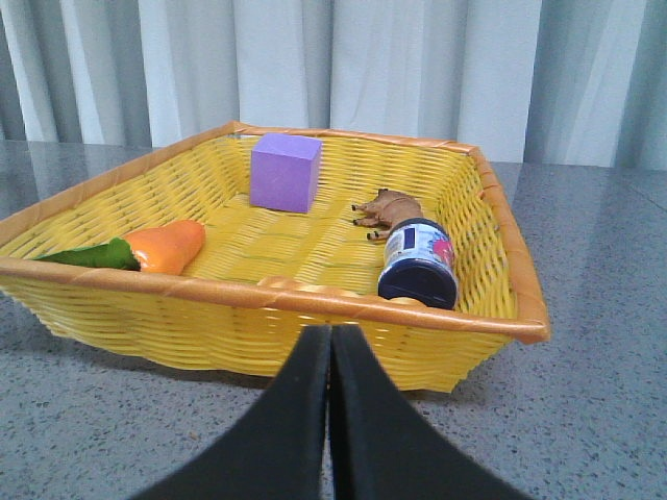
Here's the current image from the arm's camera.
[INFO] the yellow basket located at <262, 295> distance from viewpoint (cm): 21.9
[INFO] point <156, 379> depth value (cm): 27.8
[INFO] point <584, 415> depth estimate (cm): 27.0
